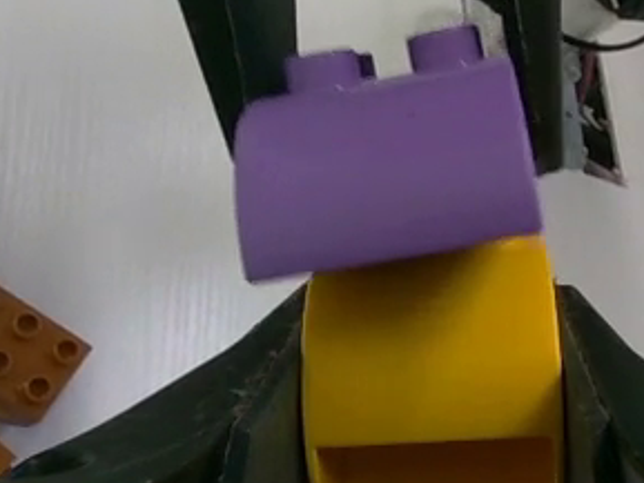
please estimate depth for the yellow brick at x=431, y=426
Give it in inches. ~4.4 inches
Of pixel x=600, y=76 and pixel x=208, y=56, which has the smaller depth? pixel x=208, y=56
Range to pixel x=377, y=16, in inches? ~20.0 inches
Does pixel x=589, y=72 lie farther from the camera than pixel x=313, y=444? Yes or no? yes
Work out how far pixel x=573, y=268 is from the camera's viewpoint. Give it in inches. ~20.4 inches
Looking at this photo, what's the depth of pixel x=32, y=337, in inches? ~12.8 inches
What's the as-the-crow-flies distance from pixel x=32, y=337 to the yellow brick at x=431, y=426, in inches? ~9.5 inches
